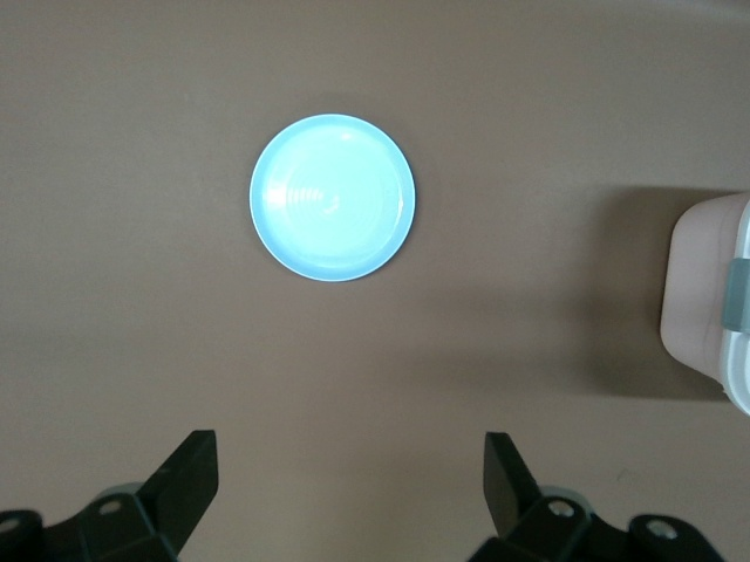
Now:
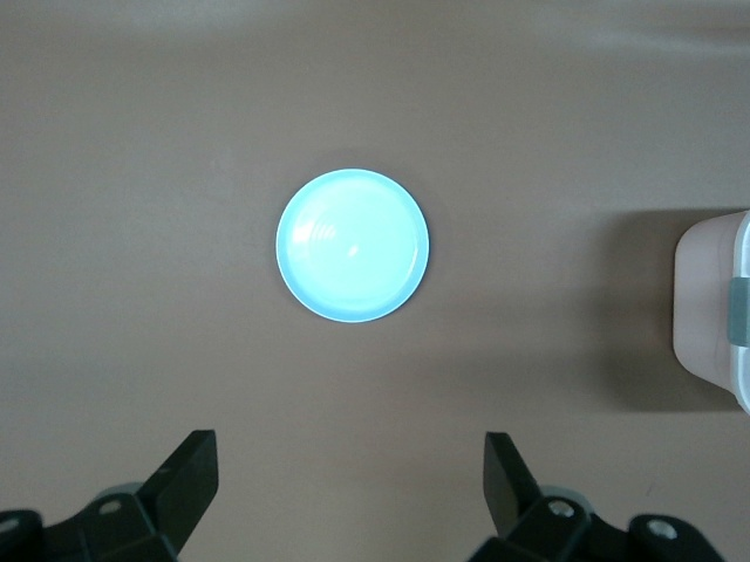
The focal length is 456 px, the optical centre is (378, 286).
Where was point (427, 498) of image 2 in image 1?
[393, 470]
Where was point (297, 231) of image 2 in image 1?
[273, 178]
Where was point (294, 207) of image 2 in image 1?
[272, 152]
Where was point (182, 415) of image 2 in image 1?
[139, 368]
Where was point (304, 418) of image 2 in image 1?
[269, 380]
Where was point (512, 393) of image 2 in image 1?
[490, 368]
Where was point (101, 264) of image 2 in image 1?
[56, 199]
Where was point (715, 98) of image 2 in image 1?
[732, 69]
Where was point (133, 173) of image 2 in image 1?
[95, 101]
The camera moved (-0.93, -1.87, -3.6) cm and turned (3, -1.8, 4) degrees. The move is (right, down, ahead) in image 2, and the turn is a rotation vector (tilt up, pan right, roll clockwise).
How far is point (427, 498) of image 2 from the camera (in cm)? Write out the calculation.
Same point in image 1: (393, 470)
Lens distortion: small
Corrected for the turn = (393, 470) rotated by (-3, 1.8, -4) degrees = (422, 497)
Shift in x = 422 - 427 = -5 px, too small to triangulate
Depth by eye ~ 58.7 cm
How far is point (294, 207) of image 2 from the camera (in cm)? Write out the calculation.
Same point in image 1: (272, 152)
Lens distortion: small
Corrected for the turn = (272, 152) rotated by (-3, 1.8, -4) degrees = (280, 185)
Shift in y = 185 - 207 = -22 px
Pixels from centre = 185 - 286 = -101 px
Depth = (focal length * move down - pixels from centre * move ahead) / shift = (456 * (-1.87) - (-101) * (-3.6)) / (-22) = (-852.72 - 363.6) / (-22) = -1216.32 / (-22) = 55.3 cm
